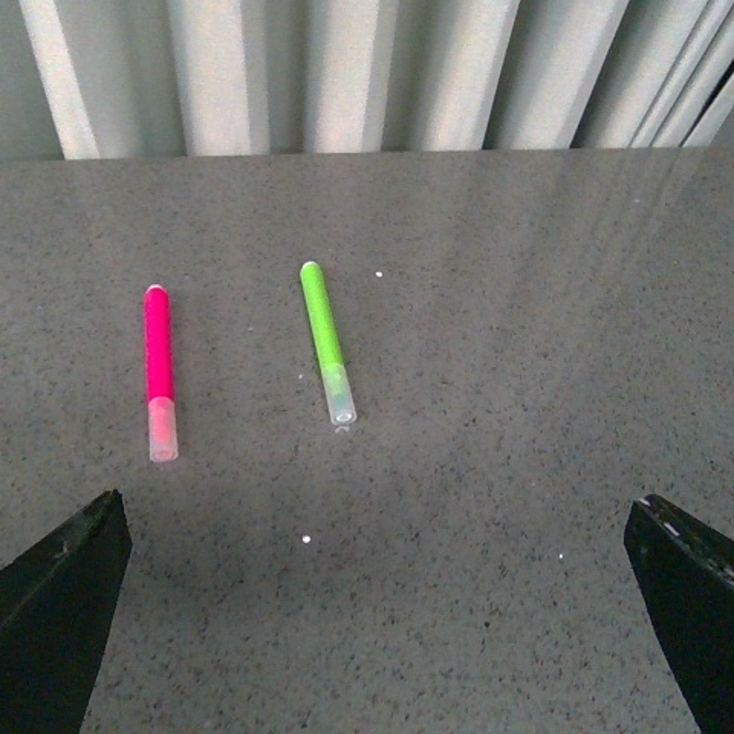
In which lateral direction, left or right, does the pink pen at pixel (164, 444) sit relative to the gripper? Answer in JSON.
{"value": "left"}
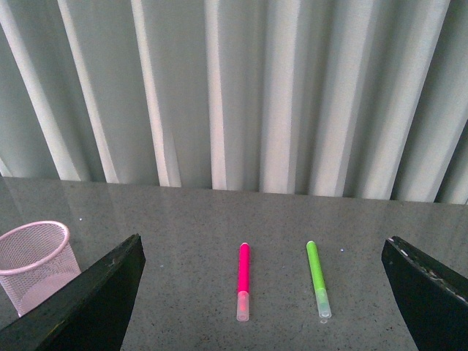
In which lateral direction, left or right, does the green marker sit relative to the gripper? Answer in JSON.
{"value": "right"}
